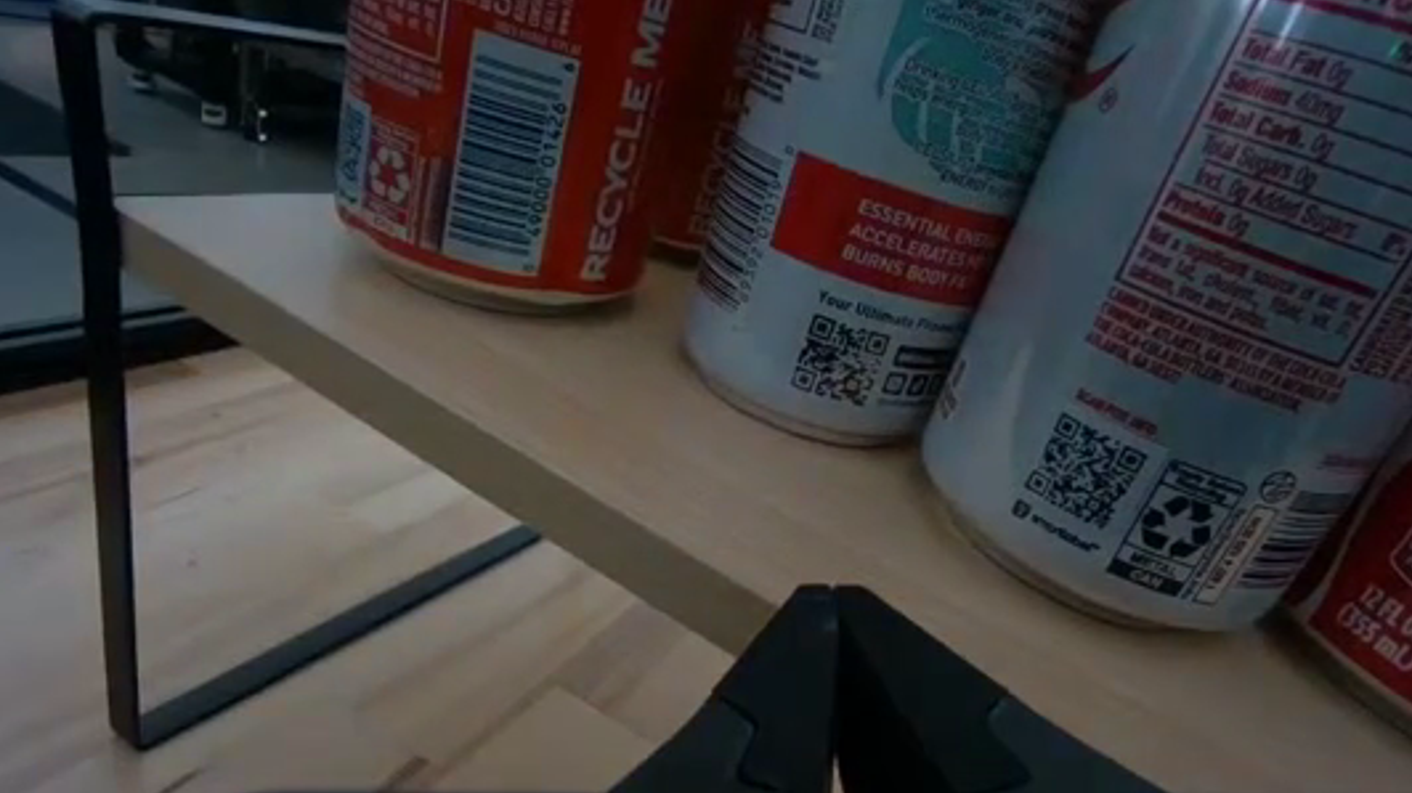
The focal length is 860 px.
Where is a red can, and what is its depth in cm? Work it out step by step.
Position in the image: (502, 99)
Edges: (341, 151), (648, 151)
Span in pixels = 648 − 341 = 307 px
Real span ≈ 5.7 cm
Distance = focal length × real span ÷ span in pixels = 860 × 5.7 ÷ 307 = 16.0 cm
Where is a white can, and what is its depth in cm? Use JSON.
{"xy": [1323, 155], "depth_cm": 10.1}
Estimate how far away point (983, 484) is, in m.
0.135
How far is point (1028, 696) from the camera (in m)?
0.113
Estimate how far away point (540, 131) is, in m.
0.149
